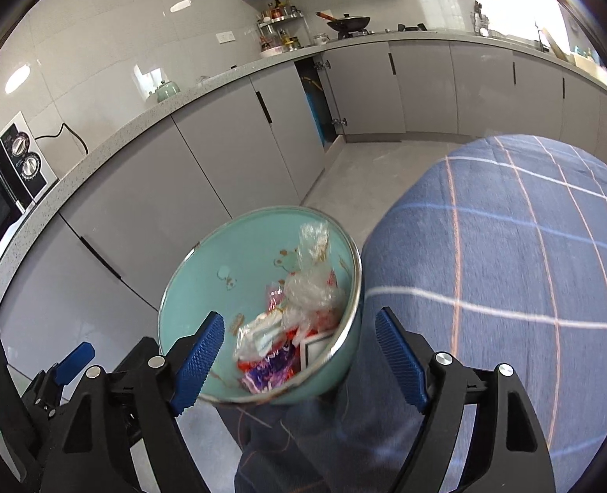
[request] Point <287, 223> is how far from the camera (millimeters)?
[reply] 293 millimeters
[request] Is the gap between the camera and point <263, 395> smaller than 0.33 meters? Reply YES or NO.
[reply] YES
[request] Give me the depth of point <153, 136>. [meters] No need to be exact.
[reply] 0.50 meters
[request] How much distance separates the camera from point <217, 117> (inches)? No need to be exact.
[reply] 26 inches
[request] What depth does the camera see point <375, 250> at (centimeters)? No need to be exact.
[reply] 18 centimeters
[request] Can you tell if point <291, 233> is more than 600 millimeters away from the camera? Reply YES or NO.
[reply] NO
